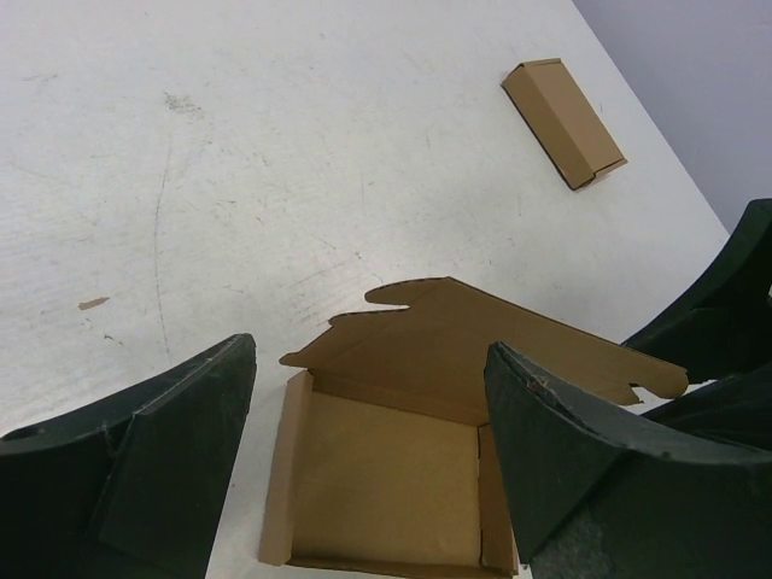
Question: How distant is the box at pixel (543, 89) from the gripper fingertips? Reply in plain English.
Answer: Straight-line range from the fingertips to the box at pixel (543, 89): 39.8 cm.

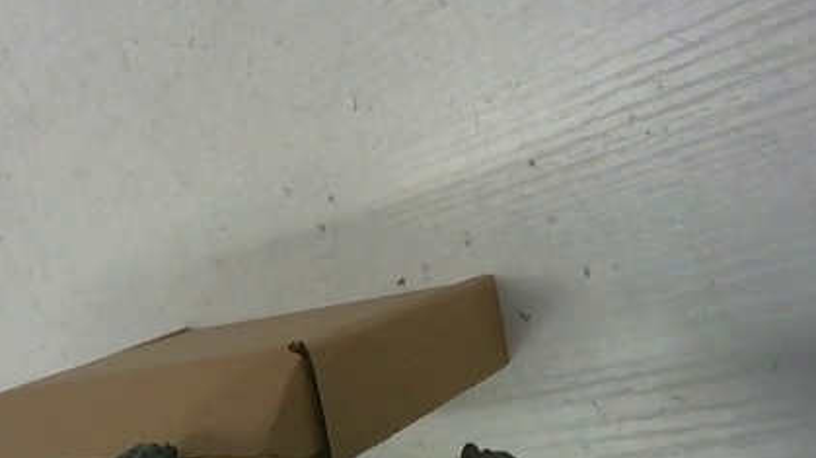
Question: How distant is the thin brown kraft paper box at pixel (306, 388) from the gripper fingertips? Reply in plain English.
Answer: Straight-line range from the fingertips to the thin brown kraft paper box at pixel (306, 388): 0.6 cm.

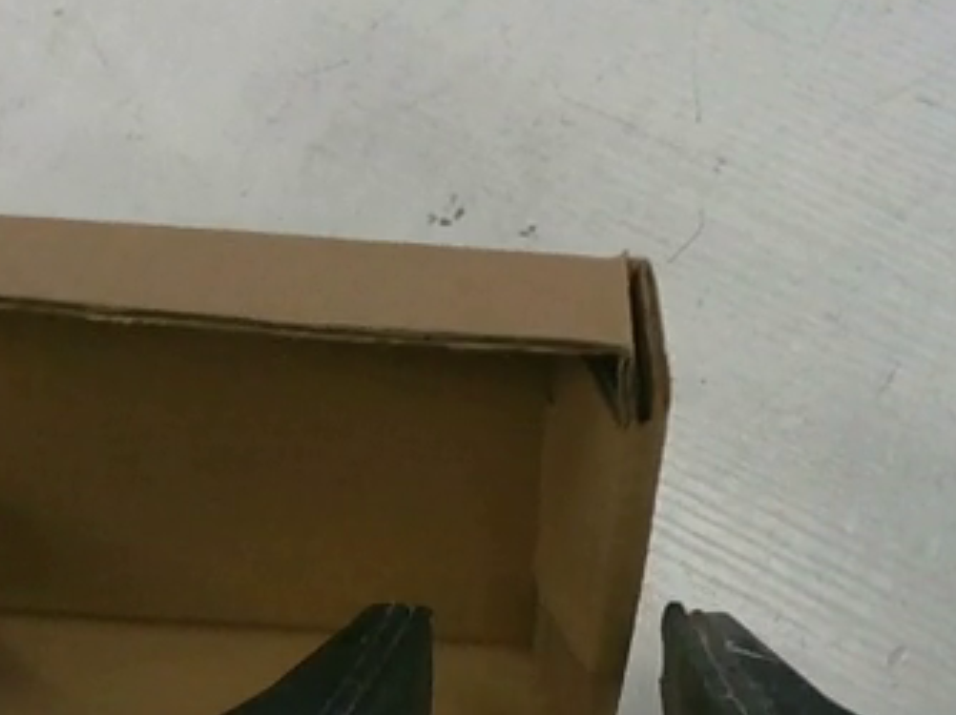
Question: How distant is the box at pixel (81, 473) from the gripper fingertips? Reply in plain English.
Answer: Straight-line range from the fingertips to the box at pixel (81, 473): 6.5 cm.

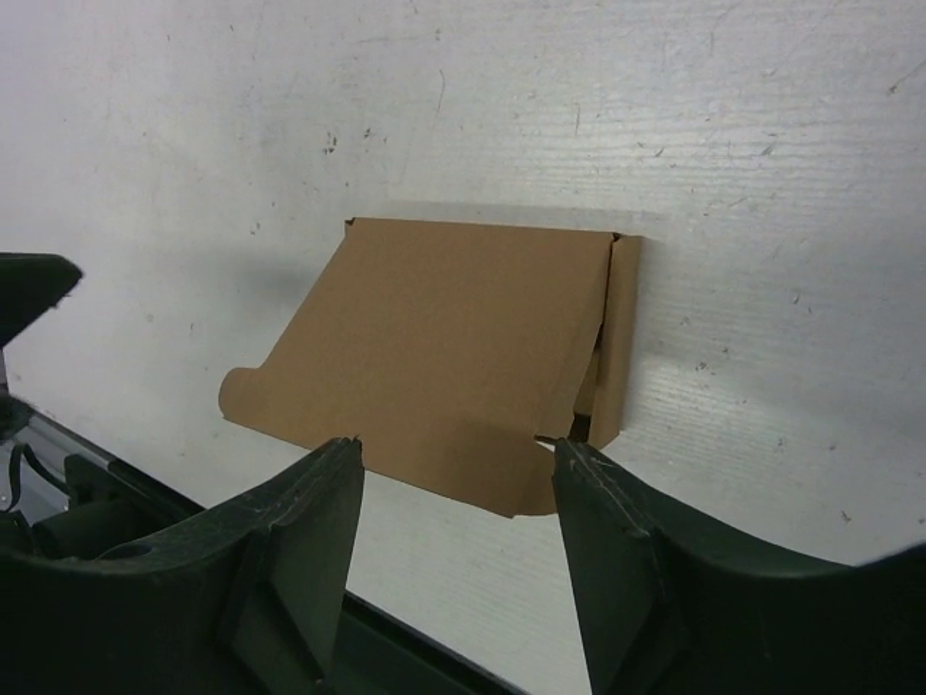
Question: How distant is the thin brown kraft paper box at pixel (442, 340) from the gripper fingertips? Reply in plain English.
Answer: Straight-line range from the fingertips to the thin brown kraft paper box at pixel (442, 340): 6.1 cm.

